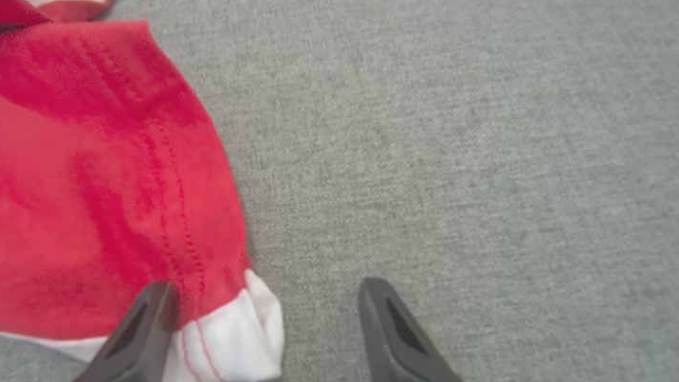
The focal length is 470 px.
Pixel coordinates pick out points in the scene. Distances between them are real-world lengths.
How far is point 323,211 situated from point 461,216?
0.032m

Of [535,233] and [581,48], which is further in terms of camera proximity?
[581,48]

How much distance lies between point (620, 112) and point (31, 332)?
0.510ft

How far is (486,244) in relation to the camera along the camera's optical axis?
0.107m

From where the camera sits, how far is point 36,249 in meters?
0.101

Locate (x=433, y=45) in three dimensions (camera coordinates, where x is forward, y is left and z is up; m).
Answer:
(0.150, -0.027, 0.041)

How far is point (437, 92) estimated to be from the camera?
137 millimetres

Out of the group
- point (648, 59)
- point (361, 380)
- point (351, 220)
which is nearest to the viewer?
point (361, 380)

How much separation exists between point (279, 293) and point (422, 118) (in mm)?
61

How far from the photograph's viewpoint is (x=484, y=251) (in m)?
0.106

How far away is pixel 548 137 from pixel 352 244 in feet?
0.186

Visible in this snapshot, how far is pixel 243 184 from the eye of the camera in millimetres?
120

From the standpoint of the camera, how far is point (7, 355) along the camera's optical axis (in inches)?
3.80

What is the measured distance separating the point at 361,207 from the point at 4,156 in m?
0.091

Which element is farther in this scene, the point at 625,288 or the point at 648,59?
the point at 648,59

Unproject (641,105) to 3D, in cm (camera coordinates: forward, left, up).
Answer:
(13.1, -7.6, 2.1)

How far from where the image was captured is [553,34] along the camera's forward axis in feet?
0.493

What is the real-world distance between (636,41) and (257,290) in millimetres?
127

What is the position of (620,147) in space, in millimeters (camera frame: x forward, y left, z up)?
(123, -67, 10)

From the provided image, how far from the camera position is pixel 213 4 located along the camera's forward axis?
0.563ft

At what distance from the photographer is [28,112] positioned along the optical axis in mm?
123

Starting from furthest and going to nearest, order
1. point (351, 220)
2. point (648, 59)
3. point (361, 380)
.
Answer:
point (648, 59) → point (351, 220) → point (361, 380)
